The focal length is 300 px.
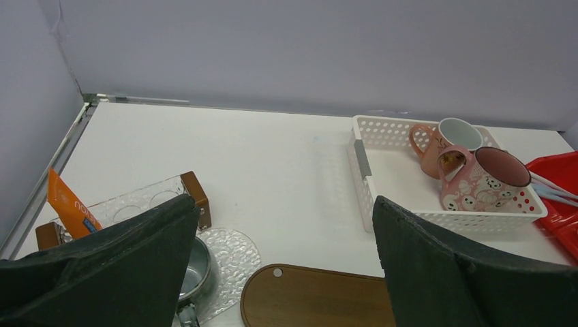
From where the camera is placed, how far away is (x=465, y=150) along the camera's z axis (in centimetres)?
48.5

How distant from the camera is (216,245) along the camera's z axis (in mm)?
438

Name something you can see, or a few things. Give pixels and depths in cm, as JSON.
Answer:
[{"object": "orange packet", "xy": [71, 208], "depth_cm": 31.2}, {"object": "small metal cup", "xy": [194, 269], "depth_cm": 38.7}]

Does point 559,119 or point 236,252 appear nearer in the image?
point 236,252

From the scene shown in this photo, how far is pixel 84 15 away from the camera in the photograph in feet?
1.636

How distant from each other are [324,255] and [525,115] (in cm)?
66.2

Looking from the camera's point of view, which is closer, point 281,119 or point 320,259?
point 320,259

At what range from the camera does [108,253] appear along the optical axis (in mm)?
80

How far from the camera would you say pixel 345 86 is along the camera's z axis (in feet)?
2.106

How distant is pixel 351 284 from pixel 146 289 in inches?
13.89

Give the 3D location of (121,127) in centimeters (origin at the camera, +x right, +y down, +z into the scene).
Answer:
(-32.7, -7.6, 56.0)

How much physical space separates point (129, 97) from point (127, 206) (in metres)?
0.337

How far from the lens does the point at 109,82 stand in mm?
599

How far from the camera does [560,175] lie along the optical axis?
623 millimetres

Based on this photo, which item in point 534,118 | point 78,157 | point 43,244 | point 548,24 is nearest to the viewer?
point 43,244

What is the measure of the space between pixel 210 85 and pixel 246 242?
351 millimetres

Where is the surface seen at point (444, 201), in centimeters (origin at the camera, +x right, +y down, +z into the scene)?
(27.6, 6.4, 53.4)

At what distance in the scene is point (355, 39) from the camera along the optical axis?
561 mm
